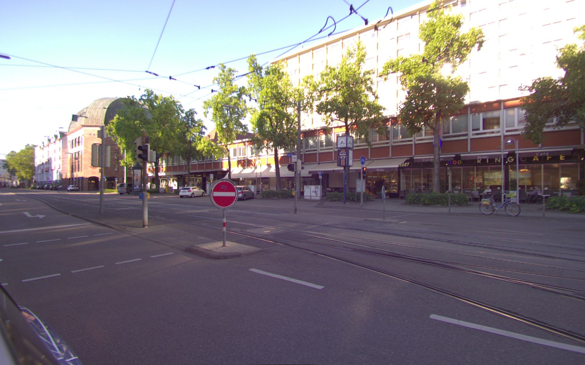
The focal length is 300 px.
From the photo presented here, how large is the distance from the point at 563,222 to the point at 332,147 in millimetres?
25926

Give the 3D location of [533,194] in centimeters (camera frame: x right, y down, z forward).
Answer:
(1841, 98, 2284)

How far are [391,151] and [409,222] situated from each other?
17.8m

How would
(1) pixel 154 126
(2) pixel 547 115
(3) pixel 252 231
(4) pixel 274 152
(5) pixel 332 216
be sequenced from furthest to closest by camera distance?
1. (1) pixel 154 126
2. (4) pixel 274 152
3. (2) pixel 547 115
4. (5) pixel 332 216
5. (3) pixel 252 231

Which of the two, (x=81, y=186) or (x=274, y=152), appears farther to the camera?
(x=81, y=186)

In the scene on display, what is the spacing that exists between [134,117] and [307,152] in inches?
1256

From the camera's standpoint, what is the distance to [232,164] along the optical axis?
47.5m

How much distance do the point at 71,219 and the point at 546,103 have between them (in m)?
26.9

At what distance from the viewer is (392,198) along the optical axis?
103 feet

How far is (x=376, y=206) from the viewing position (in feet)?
77.6

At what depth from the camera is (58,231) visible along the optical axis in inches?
423

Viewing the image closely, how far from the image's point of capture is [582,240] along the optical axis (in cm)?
820

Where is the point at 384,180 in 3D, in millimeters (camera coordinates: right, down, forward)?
(9949, -78, 31396)

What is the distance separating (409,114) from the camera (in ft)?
76.5

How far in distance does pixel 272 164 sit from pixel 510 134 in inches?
1035

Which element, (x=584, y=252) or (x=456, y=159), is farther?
(x=456, y=159)

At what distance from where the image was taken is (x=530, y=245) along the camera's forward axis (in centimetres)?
744

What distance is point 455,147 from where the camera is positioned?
2556cm

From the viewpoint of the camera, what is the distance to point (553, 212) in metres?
17.4

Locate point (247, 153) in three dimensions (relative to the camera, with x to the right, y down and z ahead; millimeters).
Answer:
(-6050, -4092, 45166)

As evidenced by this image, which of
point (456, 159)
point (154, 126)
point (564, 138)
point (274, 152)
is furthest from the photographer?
point (154, 126)

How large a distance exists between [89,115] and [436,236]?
293ft

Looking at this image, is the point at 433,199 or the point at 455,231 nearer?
the point at 455,231
